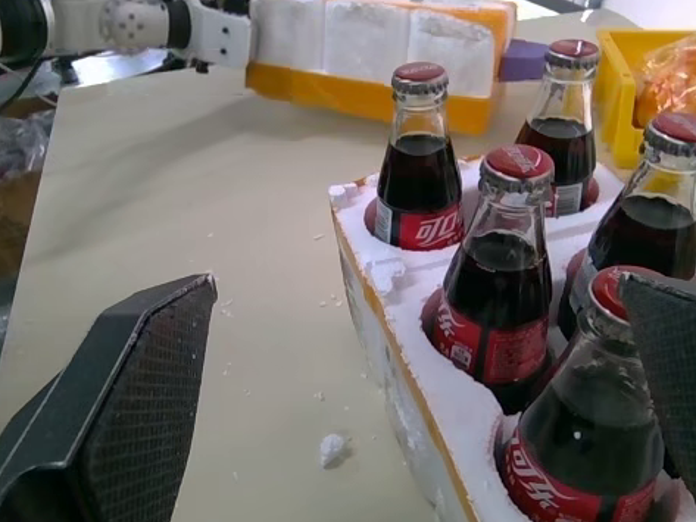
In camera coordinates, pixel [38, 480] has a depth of 5.5 cm.
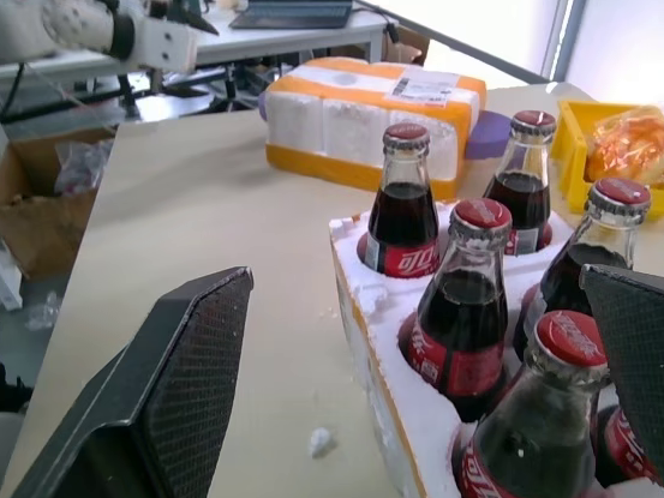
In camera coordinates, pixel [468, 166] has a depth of 63.1 cm.
